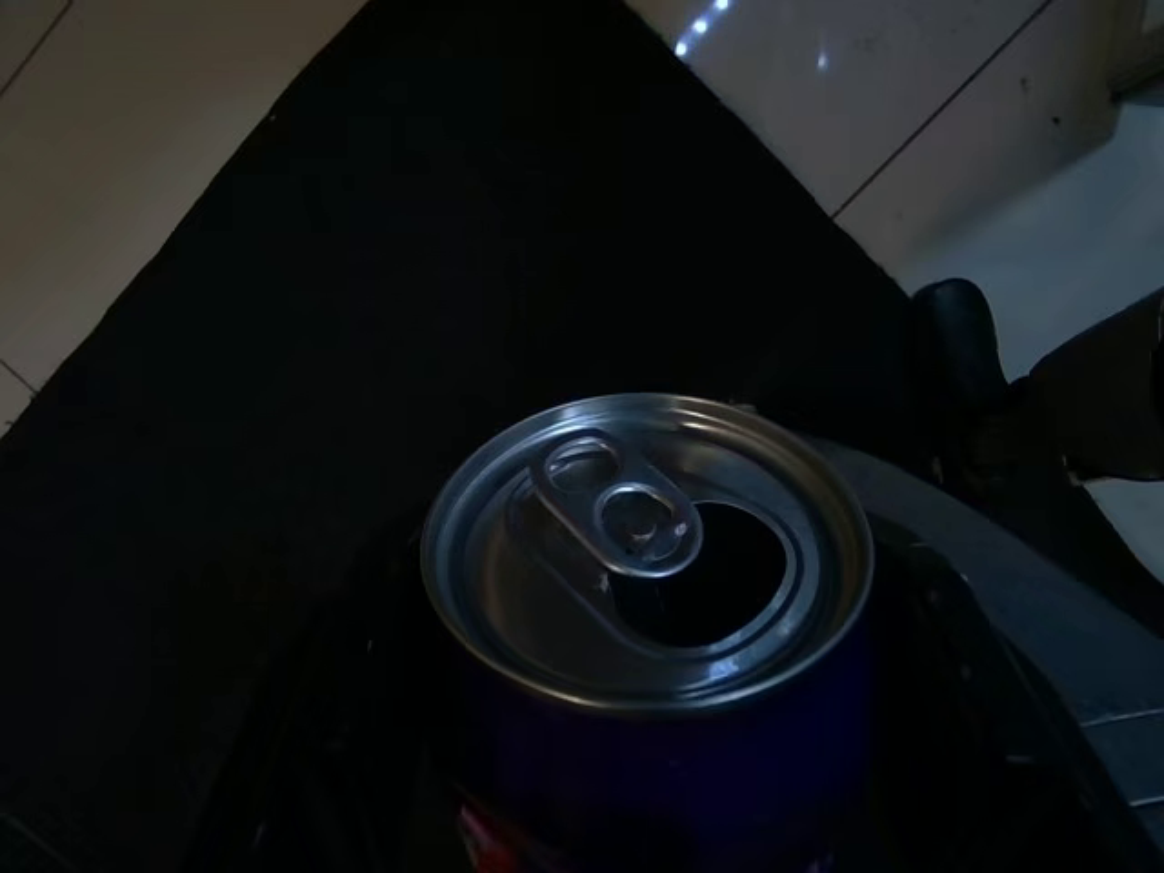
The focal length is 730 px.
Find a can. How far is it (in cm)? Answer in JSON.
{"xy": [648, 564], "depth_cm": 7.7}
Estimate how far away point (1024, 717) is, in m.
0.066
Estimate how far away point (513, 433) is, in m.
0.093
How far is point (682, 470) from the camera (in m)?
0.091
